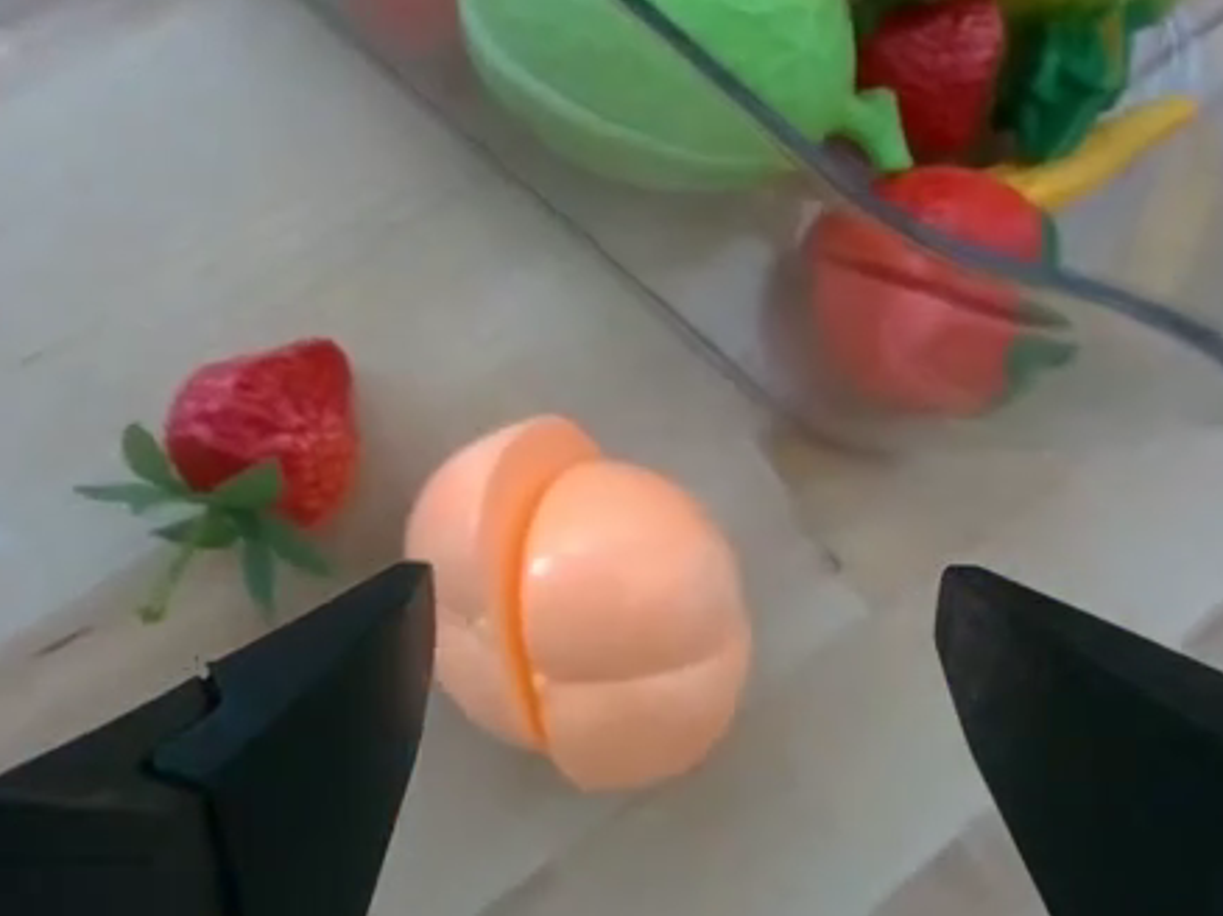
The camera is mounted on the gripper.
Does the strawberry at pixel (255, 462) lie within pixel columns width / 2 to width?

No.

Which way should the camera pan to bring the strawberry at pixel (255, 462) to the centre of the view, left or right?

Left.

